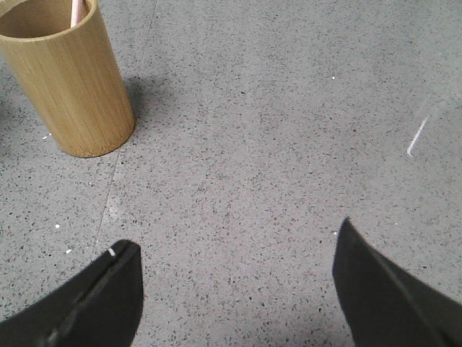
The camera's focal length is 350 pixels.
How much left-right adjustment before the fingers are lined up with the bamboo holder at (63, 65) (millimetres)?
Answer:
Left by 127 millimetres.
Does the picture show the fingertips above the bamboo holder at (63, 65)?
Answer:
No.
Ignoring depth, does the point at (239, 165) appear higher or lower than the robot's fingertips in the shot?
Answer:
Higher.
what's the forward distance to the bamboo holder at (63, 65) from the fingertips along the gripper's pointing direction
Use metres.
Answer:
0.176 metres.
